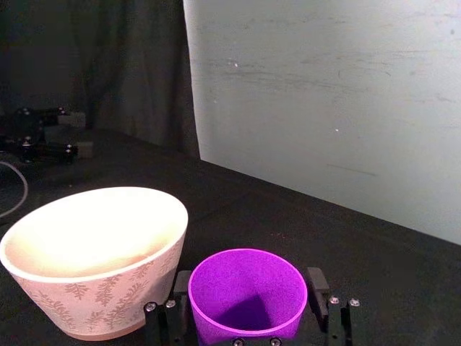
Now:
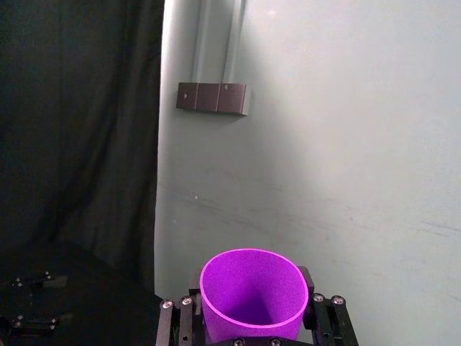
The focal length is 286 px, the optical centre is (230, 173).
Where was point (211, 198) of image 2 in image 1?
[254, 60]
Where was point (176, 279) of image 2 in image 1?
[225, 165]
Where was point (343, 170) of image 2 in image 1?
out of view
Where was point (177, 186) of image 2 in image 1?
[213, 57]
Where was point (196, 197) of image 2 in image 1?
[236, 65]
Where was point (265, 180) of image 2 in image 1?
[321, 14]
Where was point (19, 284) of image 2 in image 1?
[27, 113]
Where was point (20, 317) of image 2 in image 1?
[28, 138]
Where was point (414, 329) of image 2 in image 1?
out of view
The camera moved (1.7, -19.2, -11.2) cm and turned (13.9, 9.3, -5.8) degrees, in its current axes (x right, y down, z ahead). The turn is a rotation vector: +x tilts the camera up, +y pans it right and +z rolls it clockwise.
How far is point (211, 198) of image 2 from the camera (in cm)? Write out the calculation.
Same point in image 1: (254, 60)
Lens distortion: small
Without the rotation = (254, 60) rotated by (-13.9, -9.3, 5.8) degrees = (214, 135)
Disparity in y = 135 - 198 = -63 px
Pixels from centre = 135 - 173 = -38 px
Depth = (focal length · move down - pixels from centre · move ahead) / disparity = (286 · (-19.2) - (-38) · (-11.2)) / (-63) = (-5491.2 - 425.6) / (-63) = -5916.8 / (-63) = 93.9 cm
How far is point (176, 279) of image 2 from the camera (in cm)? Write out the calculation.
Same point in image 1: (225, 165)
Lens distortion: small
Without the rotation = (225, 165) rotated by (-13.9, -9.3, 5.8) degrees = (174, 233)
Disparity in y = 233 - 279 = -46 px
Pixels from centre = 233 - 173 = 60 px
Depth = (focal length · move down - pixels from centre · move ahead) / disparity = (286 · (-19.2) - 60 · (-11.2)) / (-46) = (-5491.2 - (-672)) / (-46) = -4819.2 / (-46) = 104.8 cm
